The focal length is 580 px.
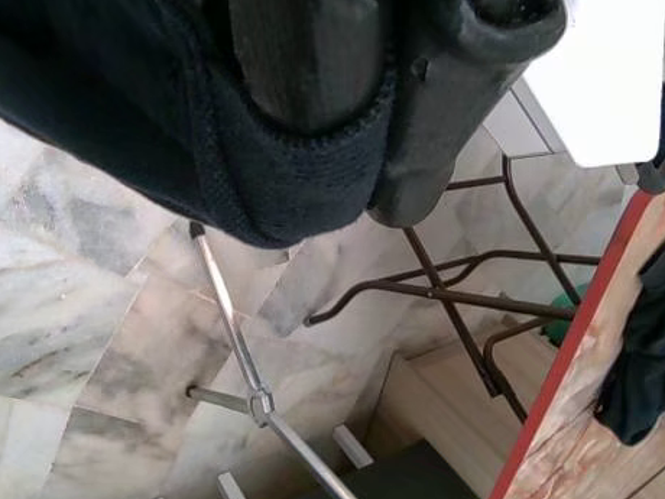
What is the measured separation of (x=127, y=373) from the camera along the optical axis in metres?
1.143

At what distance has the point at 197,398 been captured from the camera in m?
1.226

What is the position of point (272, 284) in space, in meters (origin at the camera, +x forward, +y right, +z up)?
(1.263, -0.132, -0.075)

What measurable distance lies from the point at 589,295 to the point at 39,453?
1041 millimetres

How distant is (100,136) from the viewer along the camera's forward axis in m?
0.110

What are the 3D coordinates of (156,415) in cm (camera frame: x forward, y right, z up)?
(124.2, -38.0, -35.9)

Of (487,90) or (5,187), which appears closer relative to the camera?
(487,90)

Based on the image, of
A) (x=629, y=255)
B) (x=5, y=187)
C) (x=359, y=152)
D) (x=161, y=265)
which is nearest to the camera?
(x=359, y=152)

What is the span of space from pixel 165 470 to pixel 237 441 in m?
0.184

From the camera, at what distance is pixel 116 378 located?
3.719ft

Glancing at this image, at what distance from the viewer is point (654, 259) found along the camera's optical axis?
0.694 metres

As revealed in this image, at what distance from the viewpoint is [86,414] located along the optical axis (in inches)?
44.74

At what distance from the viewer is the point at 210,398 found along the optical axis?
1.170 meters

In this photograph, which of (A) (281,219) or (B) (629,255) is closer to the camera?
(A) (281,219)

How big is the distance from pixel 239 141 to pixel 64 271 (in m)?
1.010

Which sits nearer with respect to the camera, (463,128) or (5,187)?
(463,128)

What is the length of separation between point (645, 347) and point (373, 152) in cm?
79.0

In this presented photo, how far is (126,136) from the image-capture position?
0.097m

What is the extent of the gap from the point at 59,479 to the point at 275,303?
0.571 metres

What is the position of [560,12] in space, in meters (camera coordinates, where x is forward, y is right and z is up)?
(0.074, 0.030, 0.031)

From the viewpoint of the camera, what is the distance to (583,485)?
1013mm

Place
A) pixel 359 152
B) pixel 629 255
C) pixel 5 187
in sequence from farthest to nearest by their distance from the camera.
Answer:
pixel 5 187, pixel 629 255, pixel 359 152

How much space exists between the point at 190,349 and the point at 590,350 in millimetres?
795
